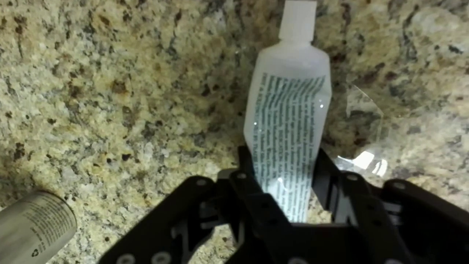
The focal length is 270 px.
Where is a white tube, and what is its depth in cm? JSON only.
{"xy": [287, 110], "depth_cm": 14.2}
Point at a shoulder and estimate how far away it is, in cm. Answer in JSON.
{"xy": [293, 60], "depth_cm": 13.2}
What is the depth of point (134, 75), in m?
0.178
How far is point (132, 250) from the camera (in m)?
0.081
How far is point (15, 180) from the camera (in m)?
0.230
